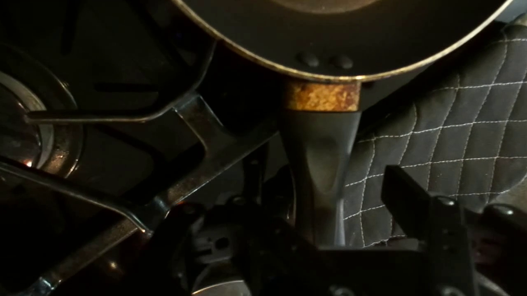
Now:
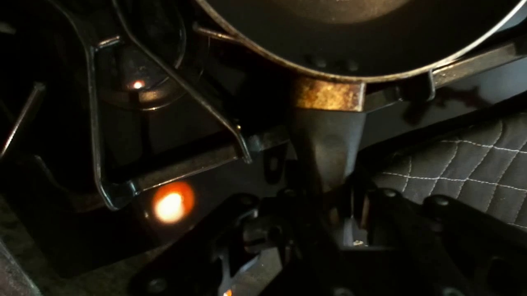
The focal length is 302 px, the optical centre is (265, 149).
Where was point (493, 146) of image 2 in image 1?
[412, 132]
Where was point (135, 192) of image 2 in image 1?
[52, 287]
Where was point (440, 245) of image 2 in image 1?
on the gripper
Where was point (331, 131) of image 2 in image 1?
moved
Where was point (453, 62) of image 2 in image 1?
hidden
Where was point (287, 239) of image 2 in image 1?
on the gripper
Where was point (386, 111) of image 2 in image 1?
hidden
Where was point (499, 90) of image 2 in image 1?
hidden
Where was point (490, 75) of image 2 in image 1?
hidden
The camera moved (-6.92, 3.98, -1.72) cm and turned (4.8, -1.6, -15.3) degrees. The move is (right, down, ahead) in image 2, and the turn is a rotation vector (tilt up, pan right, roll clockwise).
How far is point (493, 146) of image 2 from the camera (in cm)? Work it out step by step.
Same point in image 1: (412, 132)
Lens distortion: small
Corrected for the turn = (412, 132) rotated by (-4.8, 1.6, 15.3) degrees = (419, 198)
Parallax in x = 419 - 493 = -74 px
Pixels from centre = 419 - 265 = 154 px
Depth = (focal length * move right - pixels from centre * move ahead) / parallax = (302 * (-6.92) - 154 * (-1.72)) / (-74) = (-2089.84 - (-264.88)) / (-74) = -1824.96 / (-74) = 24.7 cm
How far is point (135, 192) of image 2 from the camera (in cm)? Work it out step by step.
Same point in image 1: (52, 287)
Lens distortion: small
Corrected for the turn = (52, 287) rotated by (-4.8, 1.6, 15.3) degrees = (25, 253)
Parallax in x = 25 - 135 = -110 px
Pixels from centre = 25 - 265 = -240 px
Depth = (focal length * move right - pixels from centre * move ahead) / parallax = (302 * (-6.92) - (-240) * (-1.72)) / (-110) = (-2089.84 - 412.8) / (-110) = -2502.64 / (-110) = 22.8 cm
